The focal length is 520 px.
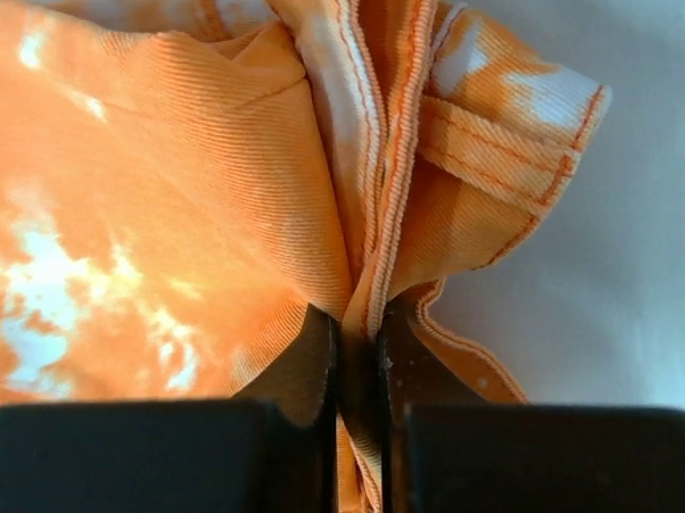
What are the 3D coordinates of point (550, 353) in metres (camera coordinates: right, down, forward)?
(0.067, 0.031, 0.165)

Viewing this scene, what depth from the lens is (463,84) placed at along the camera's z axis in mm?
123

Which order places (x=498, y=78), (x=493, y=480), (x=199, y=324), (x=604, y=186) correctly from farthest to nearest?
(x=199, y=324) → (x=604, y=186) → (x=498, y=78) → (x=493, y=480)

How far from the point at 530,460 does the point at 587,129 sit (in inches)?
3.97

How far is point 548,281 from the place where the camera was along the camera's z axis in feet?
0.525

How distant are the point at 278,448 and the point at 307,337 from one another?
0.223ft

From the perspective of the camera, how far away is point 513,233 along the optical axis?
12.9cm

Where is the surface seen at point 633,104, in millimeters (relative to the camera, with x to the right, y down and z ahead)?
(80, -42, 136)

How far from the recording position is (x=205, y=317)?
0.682 feet

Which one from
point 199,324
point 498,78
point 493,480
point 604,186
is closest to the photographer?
point 493,480

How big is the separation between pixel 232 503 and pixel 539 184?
0.355 feet

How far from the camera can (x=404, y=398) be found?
0.254 feet

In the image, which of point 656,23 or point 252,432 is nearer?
point 252,432

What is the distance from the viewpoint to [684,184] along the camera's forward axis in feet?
0.443

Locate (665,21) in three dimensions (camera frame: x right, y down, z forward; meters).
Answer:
(0.084, -0.061, 0.127)

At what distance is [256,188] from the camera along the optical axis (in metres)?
0.130

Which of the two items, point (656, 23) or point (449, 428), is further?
point (656, 23)

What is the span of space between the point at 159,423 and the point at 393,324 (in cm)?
8.7

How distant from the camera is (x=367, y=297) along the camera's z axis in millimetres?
117

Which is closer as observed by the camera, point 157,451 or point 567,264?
point 157,451

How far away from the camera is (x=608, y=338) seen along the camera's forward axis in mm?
157

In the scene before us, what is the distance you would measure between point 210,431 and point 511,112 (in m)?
0.106

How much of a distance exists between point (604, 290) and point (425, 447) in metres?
0.141
